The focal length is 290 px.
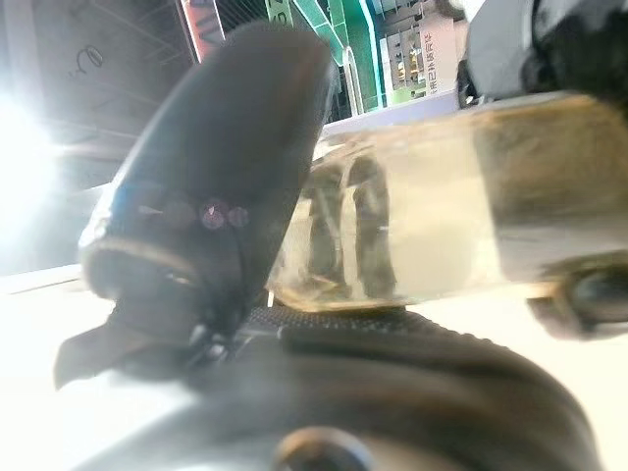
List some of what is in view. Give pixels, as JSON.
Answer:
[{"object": "bottle", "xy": [441, 215]}]

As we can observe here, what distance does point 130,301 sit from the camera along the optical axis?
2.35 inches
